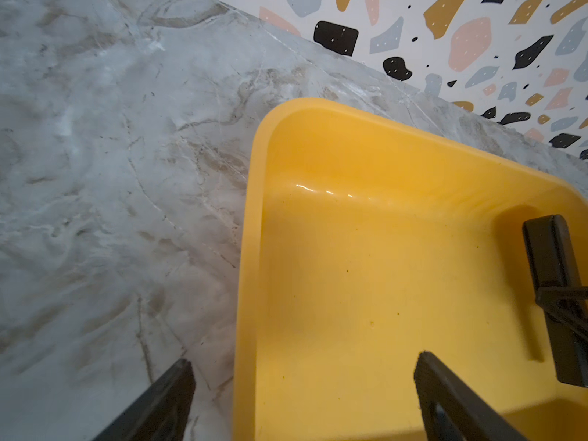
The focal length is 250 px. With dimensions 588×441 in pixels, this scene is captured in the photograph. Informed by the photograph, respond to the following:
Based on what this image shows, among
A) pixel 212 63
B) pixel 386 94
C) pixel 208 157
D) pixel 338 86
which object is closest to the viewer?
pixel 208 157

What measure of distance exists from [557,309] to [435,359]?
0.697 feet

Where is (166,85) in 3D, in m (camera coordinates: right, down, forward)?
(-0.103, -0.102, 0.207)

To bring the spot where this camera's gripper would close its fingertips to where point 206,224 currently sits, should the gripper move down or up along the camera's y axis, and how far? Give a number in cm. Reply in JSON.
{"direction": "up", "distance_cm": 5.1}

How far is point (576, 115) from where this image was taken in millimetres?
417

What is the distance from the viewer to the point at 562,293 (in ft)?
0.65

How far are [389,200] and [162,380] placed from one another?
205 mm

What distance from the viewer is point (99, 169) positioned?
16.6cm

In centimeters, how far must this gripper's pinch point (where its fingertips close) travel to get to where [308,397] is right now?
7.2

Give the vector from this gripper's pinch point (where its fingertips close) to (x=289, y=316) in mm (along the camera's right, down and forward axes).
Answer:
(-5, 5, 67)

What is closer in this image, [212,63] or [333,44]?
[212,63]

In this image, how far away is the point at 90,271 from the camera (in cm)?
14.3

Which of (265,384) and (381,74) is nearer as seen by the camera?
(265,384)

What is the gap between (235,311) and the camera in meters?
0.16

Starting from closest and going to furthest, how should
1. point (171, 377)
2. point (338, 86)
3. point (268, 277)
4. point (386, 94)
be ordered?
point (171, 377), point (268, 277), point (338, 86), point (386, 94)

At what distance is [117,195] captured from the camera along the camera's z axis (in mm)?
163

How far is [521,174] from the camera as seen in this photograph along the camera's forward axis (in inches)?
8.60

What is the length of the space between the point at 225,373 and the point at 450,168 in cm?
21.8

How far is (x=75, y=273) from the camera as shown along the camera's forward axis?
140 mm

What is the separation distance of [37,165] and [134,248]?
74 millimetres

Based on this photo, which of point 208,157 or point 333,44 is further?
point 333,44

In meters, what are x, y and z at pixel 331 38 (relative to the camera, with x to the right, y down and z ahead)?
(0.047, -0.210, 0.312)

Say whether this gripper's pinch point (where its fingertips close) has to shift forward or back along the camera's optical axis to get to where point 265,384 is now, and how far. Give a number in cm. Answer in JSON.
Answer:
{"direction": "forward", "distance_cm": 4.8}

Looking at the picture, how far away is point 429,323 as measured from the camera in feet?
0.65

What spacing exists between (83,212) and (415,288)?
0.24 m

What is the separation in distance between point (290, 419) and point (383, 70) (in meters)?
0.39

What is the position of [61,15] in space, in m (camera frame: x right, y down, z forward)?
(-0.176, -0.146, 0.198)
